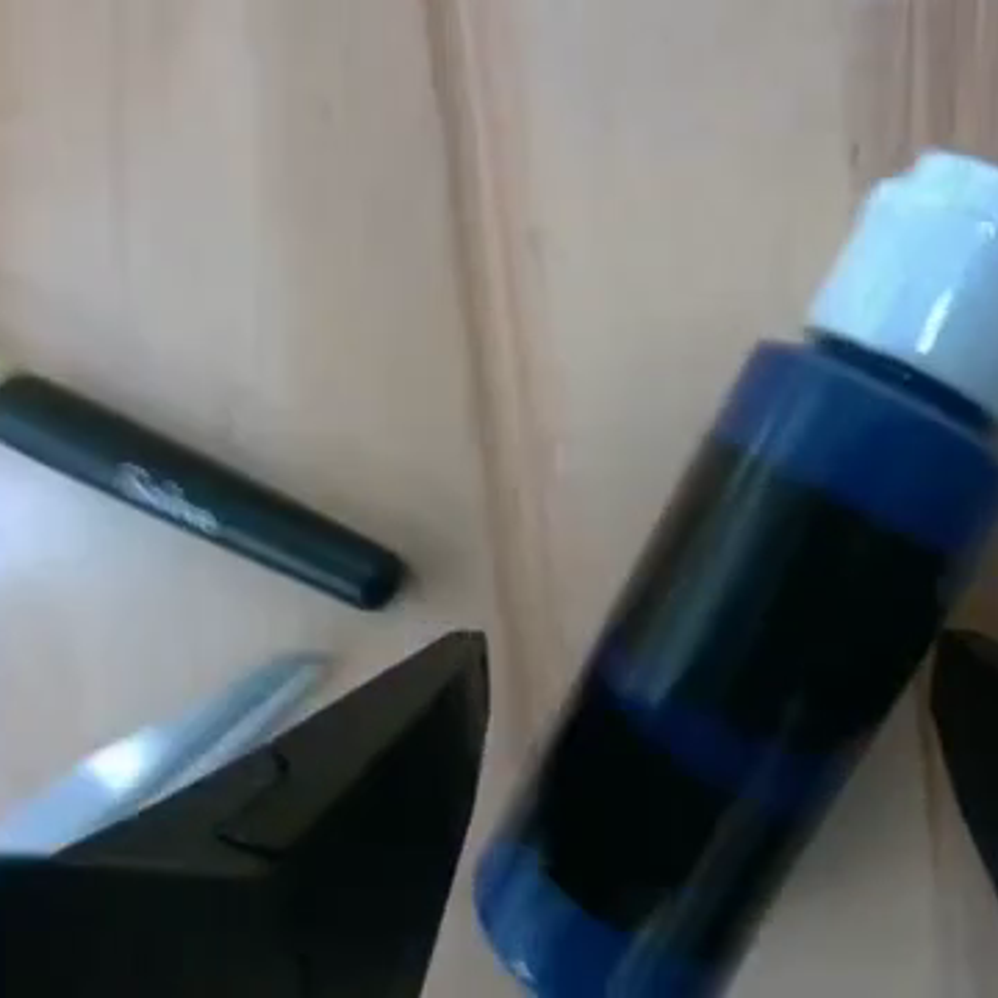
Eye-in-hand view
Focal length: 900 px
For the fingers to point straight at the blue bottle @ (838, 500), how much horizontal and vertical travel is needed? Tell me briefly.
0.009 m to the right and 0.027 m up, then it's aligned.
